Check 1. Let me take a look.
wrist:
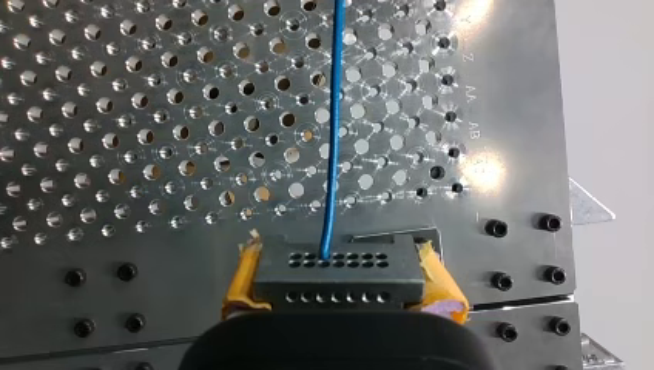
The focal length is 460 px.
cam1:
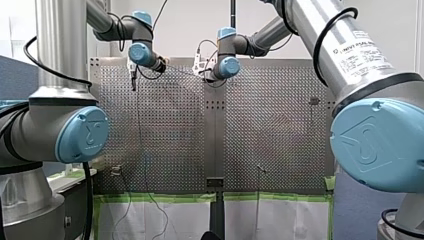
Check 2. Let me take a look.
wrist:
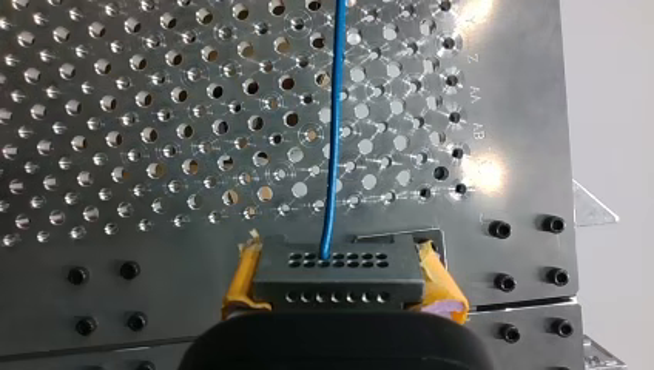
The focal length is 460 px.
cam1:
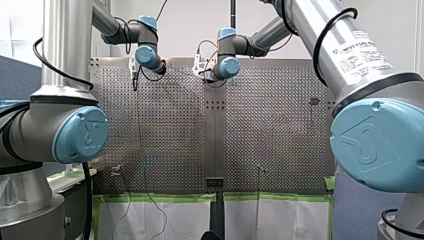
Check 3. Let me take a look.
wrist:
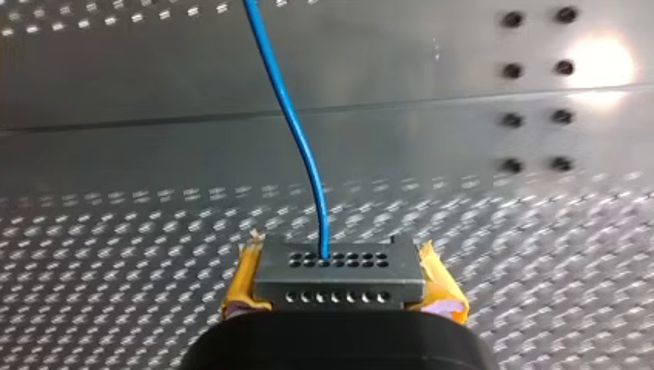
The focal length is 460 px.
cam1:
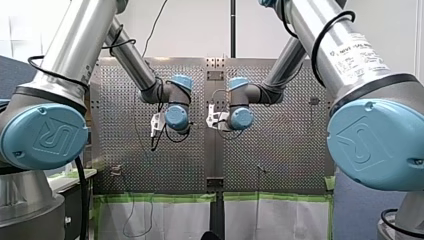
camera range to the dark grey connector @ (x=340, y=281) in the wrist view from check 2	109 millimetres
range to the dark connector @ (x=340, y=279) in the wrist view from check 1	109 millimetres
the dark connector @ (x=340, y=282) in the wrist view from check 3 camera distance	109 millimetres
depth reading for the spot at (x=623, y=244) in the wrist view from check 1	282 millimetres
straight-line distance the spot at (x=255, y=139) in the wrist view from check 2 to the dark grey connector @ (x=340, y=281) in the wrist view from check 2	166 millimetres
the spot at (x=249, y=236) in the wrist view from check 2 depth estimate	265 millimetres
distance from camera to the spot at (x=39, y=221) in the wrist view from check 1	267 millimetres
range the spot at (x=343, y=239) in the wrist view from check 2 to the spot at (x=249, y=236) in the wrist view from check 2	54 millimetres
